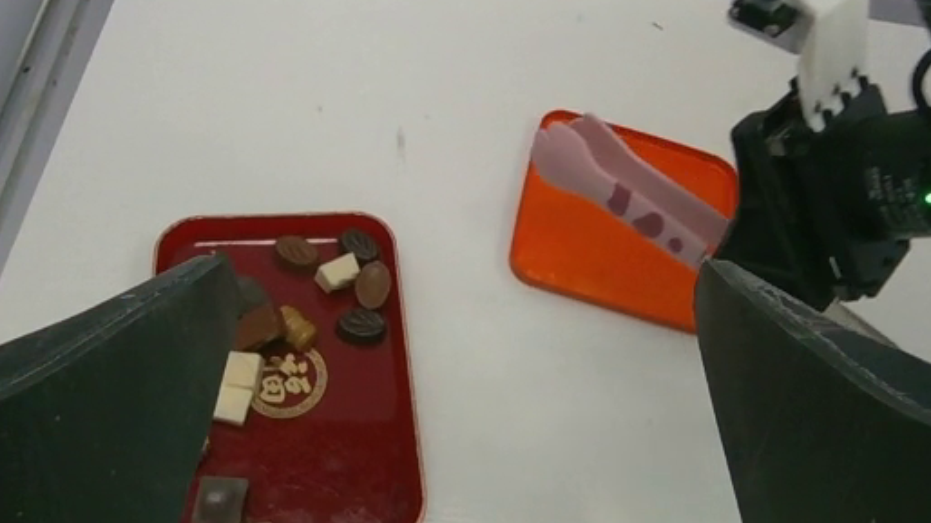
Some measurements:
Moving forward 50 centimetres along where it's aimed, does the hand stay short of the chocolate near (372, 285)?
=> No.
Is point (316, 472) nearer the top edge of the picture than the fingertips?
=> No.
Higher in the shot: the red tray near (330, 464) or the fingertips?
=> The fingertips.
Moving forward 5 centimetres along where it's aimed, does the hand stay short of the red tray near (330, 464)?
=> Yes.
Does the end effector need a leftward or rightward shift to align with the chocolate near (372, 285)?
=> left
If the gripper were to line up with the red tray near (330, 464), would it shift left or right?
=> left
